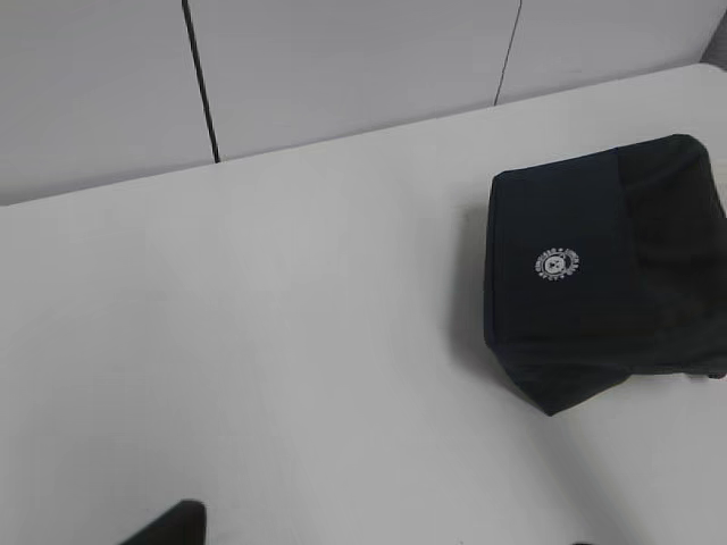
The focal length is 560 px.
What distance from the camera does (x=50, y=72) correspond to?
50.1 cm

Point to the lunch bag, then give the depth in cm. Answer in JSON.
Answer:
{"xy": [591, 274], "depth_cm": 43.2}

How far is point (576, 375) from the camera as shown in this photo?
43.3cm

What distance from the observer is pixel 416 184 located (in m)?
0.619

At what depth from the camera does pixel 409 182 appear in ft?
2.036

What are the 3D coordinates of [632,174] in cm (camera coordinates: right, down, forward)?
(22.8, -7.2, 48.4)

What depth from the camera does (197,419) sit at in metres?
0.458

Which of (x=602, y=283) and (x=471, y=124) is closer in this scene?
(x=602, y=283)

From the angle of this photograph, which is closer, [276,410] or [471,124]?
[276,410]

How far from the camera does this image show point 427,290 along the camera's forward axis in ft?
1.762

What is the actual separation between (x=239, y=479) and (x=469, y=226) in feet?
1.078

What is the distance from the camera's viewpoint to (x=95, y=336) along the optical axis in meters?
0.496

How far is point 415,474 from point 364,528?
5.5cm

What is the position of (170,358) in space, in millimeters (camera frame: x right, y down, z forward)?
(-171, 88, 487)

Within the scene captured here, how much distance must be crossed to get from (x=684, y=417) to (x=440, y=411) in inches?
7.94

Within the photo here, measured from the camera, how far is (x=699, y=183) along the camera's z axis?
1.478ft

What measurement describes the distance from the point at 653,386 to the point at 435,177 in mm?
299
